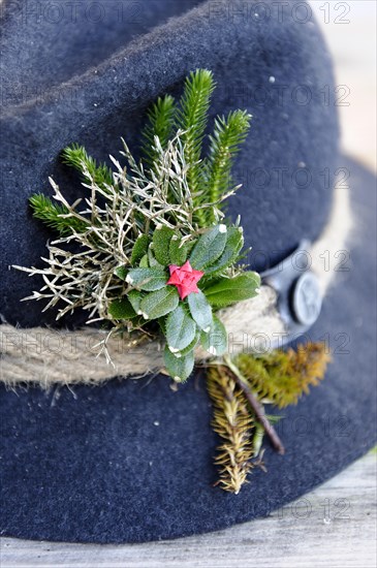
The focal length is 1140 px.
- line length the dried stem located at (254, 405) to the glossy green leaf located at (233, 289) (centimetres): 6.4
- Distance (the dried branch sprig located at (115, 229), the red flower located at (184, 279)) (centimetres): 3.1
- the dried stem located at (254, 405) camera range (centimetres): 42.9
